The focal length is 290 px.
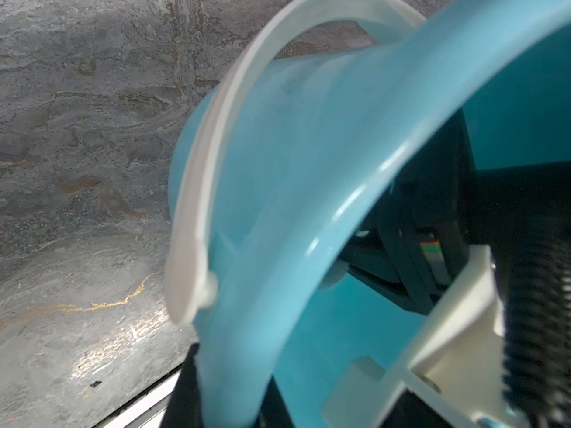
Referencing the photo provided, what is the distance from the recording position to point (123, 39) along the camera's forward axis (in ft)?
0.67

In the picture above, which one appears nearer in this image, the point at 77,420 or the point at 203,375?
the point at 203,375

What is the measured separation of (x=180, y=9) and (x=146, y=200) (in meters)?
0.15

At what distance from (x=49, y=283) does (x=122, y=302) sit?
53mm

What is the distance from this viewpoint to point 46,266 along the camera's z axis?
18.5 centimetres

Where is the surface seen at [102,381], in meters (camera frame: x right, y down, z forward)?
(-0.139, 0.119, 0.208)

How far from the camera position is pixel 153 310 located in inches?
8.82

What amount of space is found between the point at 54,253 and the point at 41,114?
95 mm

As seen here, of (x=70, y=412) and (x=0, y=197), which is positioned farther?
(x=70, y=412)

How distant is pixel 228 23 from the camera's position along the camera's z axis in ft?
0.82

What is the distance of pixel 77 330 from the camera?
198mm

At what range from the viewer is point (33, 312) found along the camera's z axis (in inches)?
7.22

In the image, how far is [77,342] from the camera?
0.20 metres

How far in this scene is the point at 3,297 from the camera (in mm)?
174

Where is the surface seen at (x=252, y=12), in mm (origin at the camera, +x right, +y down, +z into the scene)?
(-32, -176, 264)

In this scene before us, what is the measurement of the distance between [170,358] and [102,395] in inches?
2.14

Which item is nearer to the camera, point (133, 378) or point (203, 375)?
point (203, 375)

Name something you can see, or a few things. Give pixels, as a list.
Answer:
- glossy blue plastic bucket [291,139]
